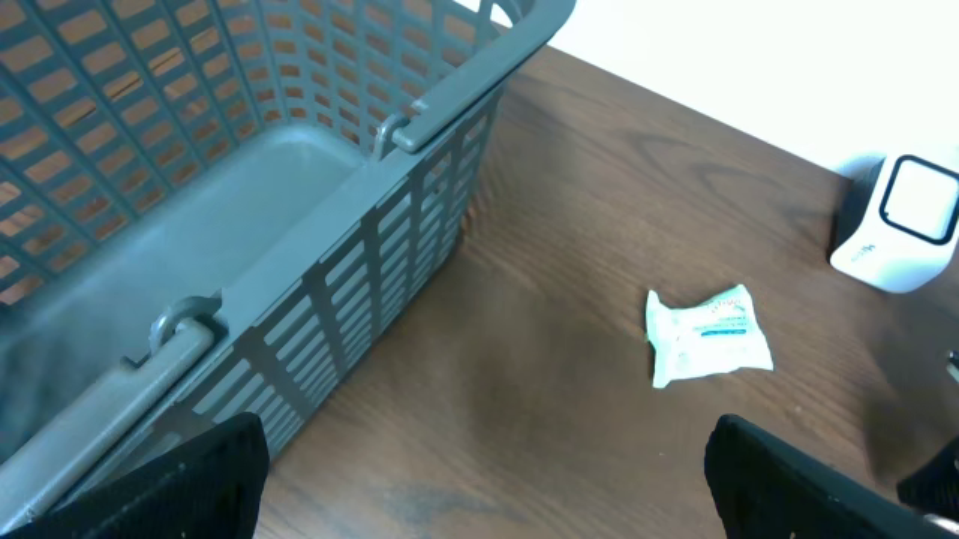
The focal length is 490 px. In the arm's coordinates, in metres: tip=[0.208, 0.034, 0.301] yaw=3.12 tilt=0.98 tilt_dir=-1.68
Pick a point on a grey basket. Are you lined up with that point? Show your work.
Grey basket: at (215, 268)
Going straight down, the gripper lands at: (425, 520)
Offset right in the image ~ -0.197 m
Offset up in the image ~ 0.192 m
Image right, in the arm's axes = (cos(yaw), sin(yaw)) = (cos(3.12), sin(3.12)) = (-1.000, 0.022)
Image up, in the arm's axes = (-sin(yaw), cos(yaw)) = (-0.022, -1.000)
Move = offset right * image right + offset up * image up = -0.197 * (-1.000, 0.022) + 0.192 * (-0.022, -1.000) = (0.193, -0.196) m
Goal = tip + move = (0.208, 0.034) + (0.193, -0.196) = (0.401, -0.162) m
Distance to move = sqrt(0.193**2 + (-0.196)**2) = 0.275 m
Lined up (within 0.02 m)? 0.275 >= 0.02, so no
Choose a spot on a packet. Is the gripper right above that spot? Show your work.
Packet: at (708, 337)
Going straight down, the gripper lands at: (425, 520)
Offset right in the image ~ 0.240 m
Offset up in the image ~ 0.146 m
Image right, in the arm's axes = (cos(yaw), sin(yaw)) = (cos(3.12), sin(3.12)) = (-1.000, 0.022)
Image up, in the arm's axes = (-sin(yaw), cos(yaw)) = (-0.022, -1.000)
Move = offset right * image right + offset up * image up = 0.240 * (-1.000, 0.022) + 0.146 * (-0.022, -1.000) = (-0.243, -0.141) m
Goal = tip + move = (0.208, 0.034) + (-0.243, -0.141) = (-0.035, -0.107) m
Distance to move = sqrt((-0.243)**2 + (-0.141)**2) = 0.281 m
Lined up (within 0.02 m)? 0.281 >= 0.02, so no
